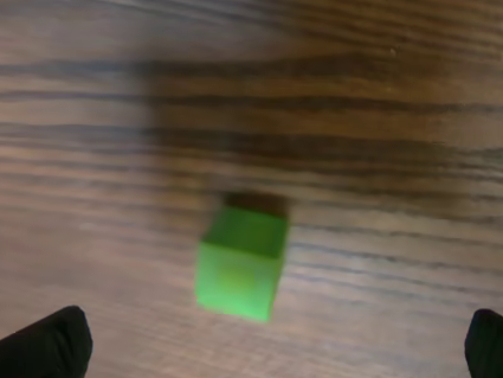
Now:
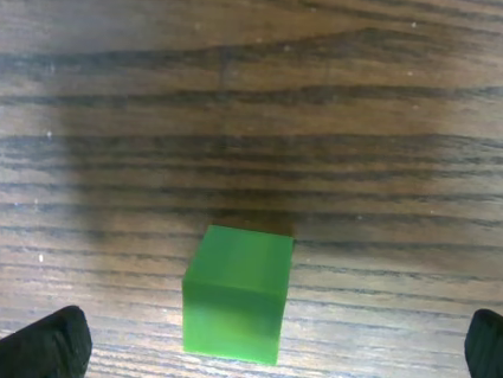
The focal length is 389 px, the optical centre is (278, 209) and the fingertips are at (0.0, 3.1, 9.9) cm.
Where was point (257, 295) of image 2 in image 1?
[255, 262]
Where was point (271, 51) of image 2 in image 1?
[277, 67]
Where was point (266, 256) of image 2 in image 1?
[265, 234]
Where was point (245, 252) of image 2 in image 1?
[248, 230]
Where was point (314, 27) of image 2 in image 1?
[311, 50]
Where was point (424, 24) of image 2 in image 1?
[401, 51]
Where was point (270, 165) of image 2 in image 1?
[274, 158]
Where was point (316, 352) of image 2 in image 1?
[307, 322]
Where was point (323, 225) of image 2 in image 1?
[316, 211]
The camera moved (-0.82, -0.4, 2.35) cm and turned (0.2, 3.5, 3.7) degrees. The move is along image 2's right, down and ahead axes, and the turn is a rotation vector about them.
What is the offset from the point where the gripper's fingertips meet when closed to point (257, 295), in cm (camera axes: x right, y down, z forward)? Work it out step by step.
Match in image 1: (255, 262)
Lens distortion: small
Without the rotation = (255, 262) rotated by (-0.2, -3.5, -3.7) degrees = (235, 266)
Shift in y = 266 − 295 = -29 px
Pixels from centre = 266 − 209 = 57 px
Depth = (focal length × move down − pixels from centre × move ahead) ÷ shift = (389 × (-0.4) − 57 × 2.35) ÷ (-29) = (-155.6 − 133.95) ÷ (-29) = -289.55 ÷ (-29) = 10.0 cm
Right of the camera = (x − centre x) × depth ÷ focal length = (257 − 278) × 10.0 ÷ 389 = -0.5 cm
Down from the camera = (y − centre y) × depth ÷ focal length = (295 − 209) × 10.0 ÷ 389 = 2.2 cm
Offset = (right, down, depth) − fingertips = (-0.5, 2.2, 10.0) − (0.0, 3.1, 9.9) = (-0.5, -0.9, 0.1) cm
Is that point where the fingertips would close? yes
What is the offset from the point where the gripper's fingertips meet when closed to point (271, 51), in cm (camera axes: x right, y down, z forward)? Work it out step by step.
Match in image 1: (277, 67)
Lens distortion: small
Without the rotation = (277, 67) rotated by (-0.2, -3.5, -3.7) degrees = (244, 69)
Shift in x = 244 − 271 = -27 px
Pixels from centre = 244 − 278 = -34 px
Depth = (focal length × move right − pixels from centre × move ahead) ÷ shift = (389 × (-0.82) − (-34) × 2.35) ÷ (-27) = (-318.98 − (-79.9)) ÷ (-27) = -239.08 ÷ (-27) = 8.9 cm
Right of the camera = (x − centre x) × depth ÷ focal length = (271 − 278) × 8.9 ÷ 389 = -0.2 cm
Down from the camera = (y − centre y) × depth ÷ focal length = (51 − 209) × 8.9 ÷ 389 = -3.6 cm
Offset = (right, down, depth) − fingertips = (-0.2, -3.6, 8.9) − (0.0, 3.1, 9.9) = (-0.2, -6.7, -1.0) cm
Is that point where the fingertips would close? no
